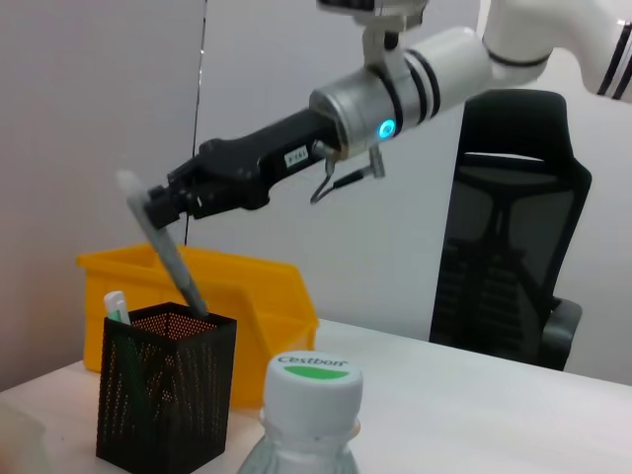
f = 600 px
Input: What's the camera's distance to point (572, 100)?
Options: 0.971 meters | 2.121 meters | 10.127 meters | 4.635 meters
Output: 2.121 meters
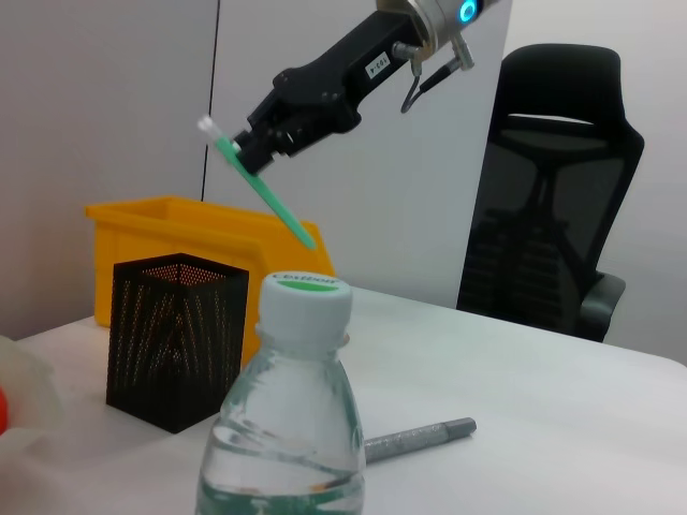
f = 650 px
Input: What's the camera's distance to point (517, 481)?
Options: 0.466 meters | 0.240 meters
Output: 0.466 meters
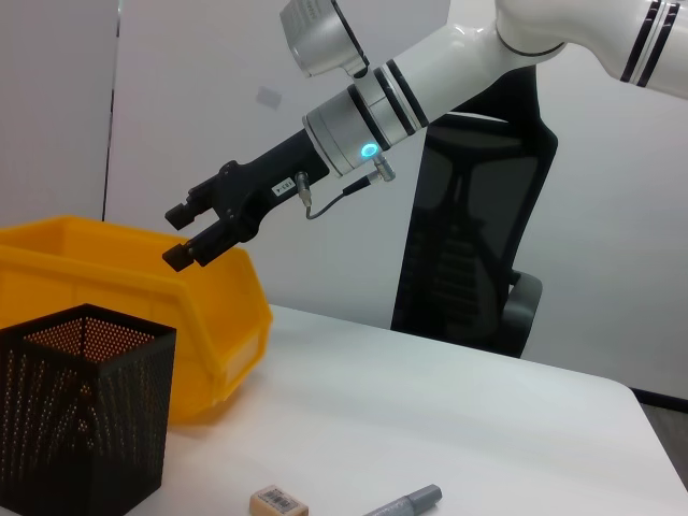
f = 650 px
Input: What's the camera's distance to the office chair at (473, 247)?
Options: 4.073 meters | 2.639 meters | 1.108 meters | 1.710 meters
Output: 1.710 meters
